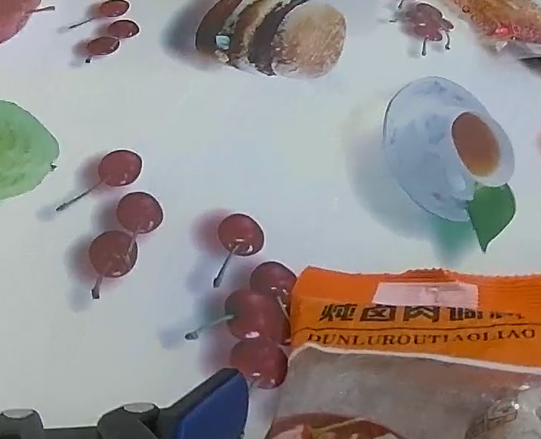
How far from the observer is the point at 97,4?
309 mm

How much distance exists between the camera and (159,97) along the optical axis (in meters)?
0.256

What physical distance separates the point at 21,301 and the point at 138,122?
0.329 ft

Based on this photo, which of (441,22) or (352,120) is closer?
(352,120)

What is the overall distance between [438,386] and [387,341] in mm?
19

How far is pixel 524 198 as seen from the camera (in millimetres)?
241

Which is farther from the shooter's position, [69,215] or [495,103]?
[495,103]

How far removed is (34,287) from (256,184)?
97 millimetres

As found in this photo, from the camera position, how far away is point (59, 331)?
167mm

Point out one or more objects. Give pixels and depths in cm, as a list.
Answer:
- orange seasoning packet (397, 378): 13.3 cm
- fruit-print cloth (249, 156): 23.7 cm

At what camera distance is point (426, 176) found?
24.2 centimetres

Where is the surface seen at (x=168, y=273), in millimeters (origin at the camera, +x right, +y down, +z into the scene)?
(-36, 18, 189)

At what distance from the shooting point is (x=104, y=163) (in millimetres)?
221

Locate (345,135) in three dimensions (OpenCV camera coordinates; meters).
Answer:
(0.034, -0.039, 0.254)

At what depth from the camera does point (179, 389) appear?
0.161 metres

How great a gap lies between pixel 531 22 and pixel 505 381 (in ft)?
1.075

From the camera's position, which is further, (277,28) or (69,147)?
(277,28)

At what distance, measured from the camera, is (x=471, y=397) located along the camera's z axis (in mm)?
125
